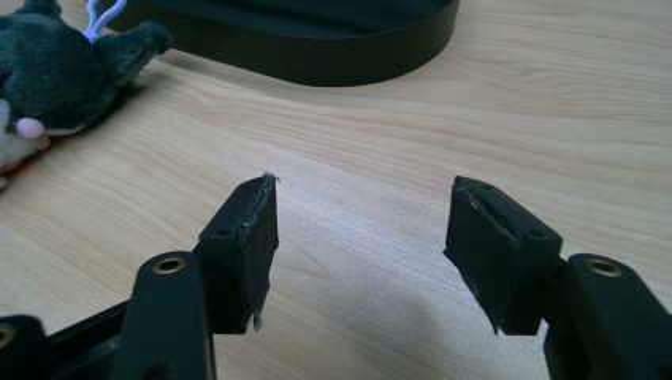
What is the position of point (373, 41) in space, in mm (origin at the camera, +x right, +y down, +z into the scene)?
(20, -76, 174)

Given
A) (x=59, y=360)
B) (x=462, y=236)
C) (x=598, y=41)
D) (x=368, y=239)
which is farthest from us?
(x=598, y=41)

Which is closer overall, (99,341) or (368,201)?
(99,341)

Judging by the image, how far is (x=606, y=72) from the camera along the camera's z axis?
190 millimetres

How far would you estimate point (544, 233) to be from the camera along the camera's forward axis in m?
0.072

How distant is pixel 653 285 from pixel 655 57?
5.81 inches

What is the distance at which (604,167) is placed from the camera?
0.153 meters

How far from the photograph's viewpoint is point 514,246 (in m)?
0.072

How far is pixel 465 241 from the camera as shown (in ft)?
0.305

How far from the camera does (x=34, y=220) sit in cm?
15.6

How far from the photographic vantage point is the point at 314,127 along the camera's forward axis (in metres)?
0.179

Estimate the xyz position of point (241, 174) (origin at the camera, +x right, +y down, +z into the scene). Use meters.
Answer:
(-0.044, -0.008, 0.163)

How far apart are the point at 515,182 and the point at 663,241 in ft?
0.181

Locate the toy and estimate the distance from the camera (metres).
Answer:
(56, 72), 0.162 metres

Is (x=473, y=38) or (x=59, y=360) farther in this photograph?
(x=473, y=38)

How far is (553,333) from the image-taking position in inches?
2.74

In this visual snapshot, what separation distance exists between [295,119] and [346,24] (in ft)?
0.301

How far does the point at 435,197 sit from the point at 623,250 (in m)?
0.072
